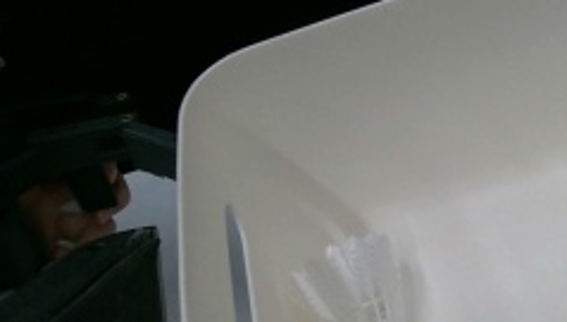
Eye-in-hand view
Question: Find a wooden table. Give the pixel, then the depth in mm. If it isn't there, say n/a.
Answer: n/a

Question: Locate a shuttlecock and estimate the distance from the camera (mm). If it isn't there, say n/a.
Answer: (372, 318), 268 mm

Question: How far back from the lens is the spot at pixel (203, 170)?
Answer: 220 mm

